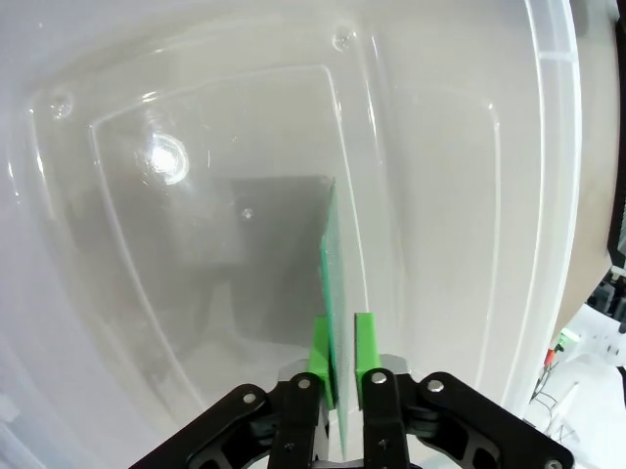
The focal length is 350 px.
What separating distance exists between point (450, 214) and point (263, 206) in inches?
3.88

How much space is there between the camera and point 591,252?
465mm

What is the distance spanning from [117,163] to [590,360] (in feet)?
3.532

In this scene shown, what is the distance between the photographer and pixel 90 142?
0.395 ft

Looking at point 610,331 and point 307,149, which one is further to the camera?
point 610,331

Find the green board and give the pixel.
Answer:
(330,256)

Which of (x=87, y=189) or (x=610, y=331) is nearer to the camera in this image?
(x=87, y=189)

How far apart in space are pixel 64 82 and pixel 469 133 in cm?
17.7

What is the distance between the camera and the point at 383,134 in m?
0.187

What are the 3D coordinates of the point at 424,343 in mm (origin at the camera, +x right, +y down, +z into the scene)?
(83, 76, 245)

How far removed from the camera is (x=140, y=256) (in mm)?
145

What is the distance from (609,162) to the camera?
1.392 ft

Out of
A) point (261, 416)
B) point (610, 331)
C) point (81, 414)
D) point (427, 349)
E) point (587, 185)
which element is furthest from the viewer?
point (610, 331)

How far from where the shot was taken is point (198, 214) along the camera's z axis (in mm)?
153

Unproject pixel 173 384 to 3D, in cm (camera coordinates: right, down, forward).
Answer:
(-7.5, 7.8, 17.0)

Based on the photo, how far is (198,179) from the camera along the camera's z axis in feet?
0.486

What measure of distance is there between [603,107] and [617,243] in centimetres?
28.9

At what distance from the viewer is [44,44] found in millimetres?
95
